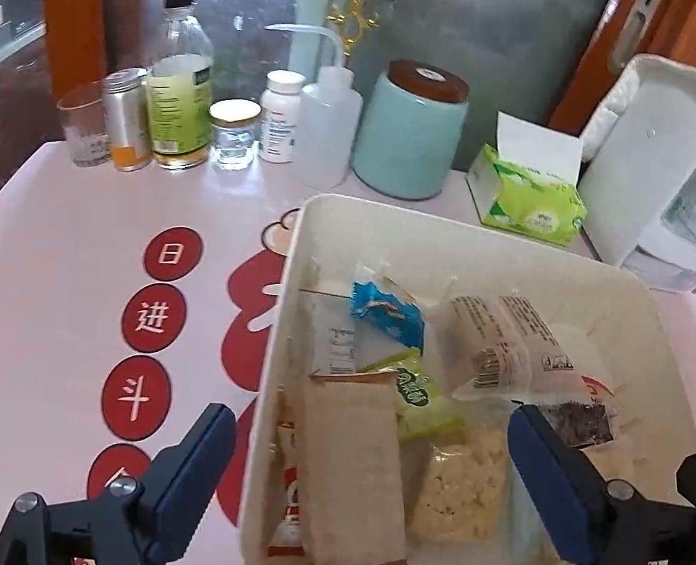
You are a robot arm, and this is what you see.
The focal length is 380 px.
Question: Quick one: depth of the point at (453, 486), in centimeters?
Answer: 19.8 centimeters.

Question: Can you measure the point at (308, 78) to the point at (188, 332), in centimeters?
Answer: 32.2 centimeters.

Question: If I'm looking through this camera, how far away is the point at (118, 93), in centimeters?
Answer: 30.6 centimeters.

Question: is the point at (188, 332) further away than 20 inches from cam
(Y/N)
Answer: N.

